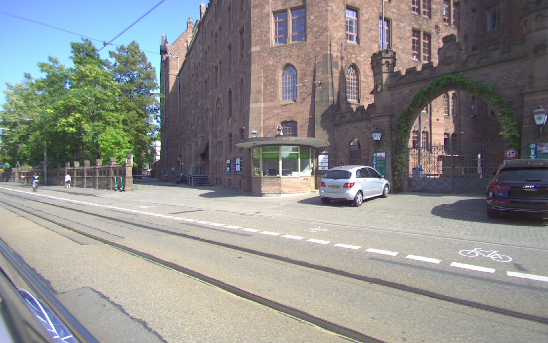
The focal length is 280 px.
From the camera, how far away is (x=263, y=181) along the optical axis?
52.3 ft

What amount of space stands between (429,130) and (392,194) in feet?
38.8

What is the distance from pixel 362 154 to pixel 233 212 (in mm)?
11479

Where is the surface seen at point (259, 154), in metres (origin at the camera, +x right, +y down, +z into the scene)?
(-0.56, -0.87, 16.06)

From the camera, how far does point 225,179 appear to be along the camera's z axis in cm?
2565

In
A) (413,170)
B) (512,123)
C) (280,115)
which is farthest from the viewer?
(512,123)

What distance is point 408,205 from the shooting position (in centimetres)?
1109

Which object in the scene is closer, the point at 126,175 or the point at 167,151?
the point at 126,175

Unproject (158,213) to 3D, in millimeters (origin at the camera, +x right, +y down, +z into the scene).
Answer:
(-4394, 1661, 11224)

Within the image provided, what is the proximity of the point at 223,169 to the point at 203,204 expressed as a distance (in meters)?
12.0

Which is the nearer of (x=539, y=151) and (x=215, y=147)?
(x=539, y=151)

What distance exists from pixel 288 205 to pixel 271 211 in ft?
4.94

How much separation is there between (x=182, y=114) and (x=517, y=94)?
4538 centimetres

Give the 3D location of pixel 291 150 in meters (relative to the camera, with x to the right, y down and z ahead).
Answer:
(1.23, -1.07, 15.99)

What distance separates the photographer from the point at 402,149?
14.8 m

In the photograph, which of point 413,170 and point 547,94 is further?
point 413,170

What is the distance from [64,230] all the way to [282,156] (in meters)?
10.4

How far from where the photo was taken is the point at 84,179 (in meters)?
30.7

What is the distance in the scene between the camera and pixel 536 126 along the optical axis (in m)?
10.8

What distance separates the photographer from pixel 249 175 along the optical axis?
64.1 feet

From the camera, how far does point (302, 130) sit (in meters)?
18.8

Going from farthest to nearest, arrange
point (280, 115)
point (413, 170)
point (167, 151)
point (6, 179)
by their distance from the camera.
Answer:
point (6, 179) > point (167, 151) > point (280, 115) > point (413, 170)

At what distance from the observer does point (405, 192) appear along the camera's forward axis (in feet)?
48.4
